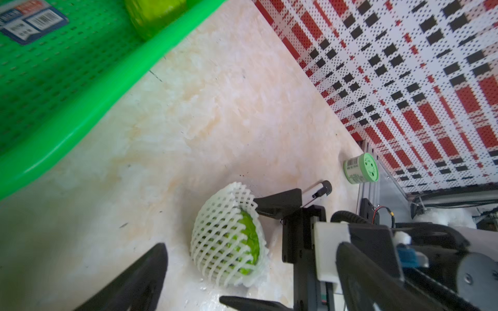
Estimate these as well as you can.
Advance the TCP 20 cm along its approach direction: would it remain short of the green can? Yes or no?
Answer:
yes
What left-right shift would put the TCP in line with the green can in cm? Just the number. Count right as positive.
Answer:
25.8
